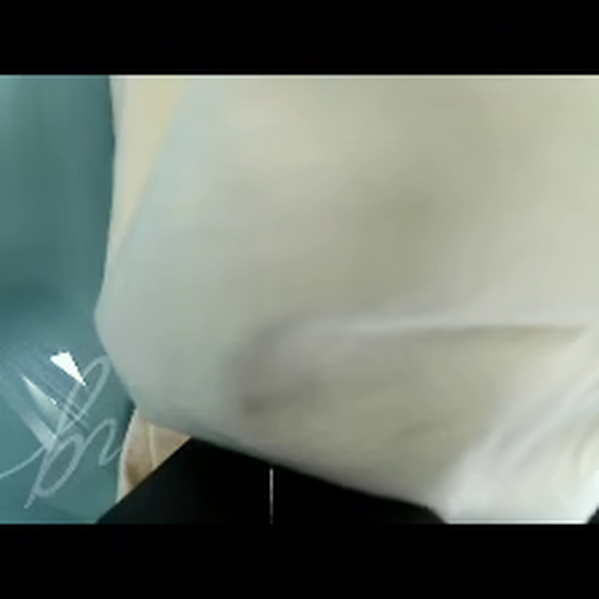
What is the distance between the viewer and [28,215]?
0.500 feet

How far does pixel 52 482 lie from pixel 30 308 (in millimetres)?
54

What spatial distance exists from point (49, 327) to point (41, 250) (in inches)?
0.88

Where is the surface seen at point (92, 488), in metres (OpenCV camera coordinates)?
(-0.056, 0.054, 0.194)

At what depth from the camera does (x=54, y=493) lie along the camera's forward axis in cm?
18.5

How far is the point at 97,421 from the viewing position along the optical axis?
0.619ft

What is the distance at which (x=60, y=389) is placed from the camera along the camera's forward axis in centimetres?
17.7

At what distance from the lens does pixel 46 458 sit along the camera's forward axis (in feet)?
0.593

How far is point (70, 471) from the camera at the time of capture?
0.615 feet

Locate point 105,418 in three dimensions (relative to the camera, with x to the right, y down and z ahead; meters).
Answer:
(-0.051, 0.032, 0.190)

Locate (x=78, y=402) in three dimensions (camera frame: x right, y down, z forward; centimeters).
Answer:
(-5.7, 2.6, 18.3)

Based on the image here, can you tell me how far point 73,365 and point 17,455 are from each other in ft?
0.093

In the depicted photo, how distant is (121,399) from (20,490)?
0.037 metres

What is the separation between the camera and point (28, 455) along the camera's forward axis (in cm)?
17.6

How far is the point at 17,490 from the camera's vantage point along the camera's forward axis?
175 millimetres

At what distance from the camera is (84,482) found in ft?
0.629
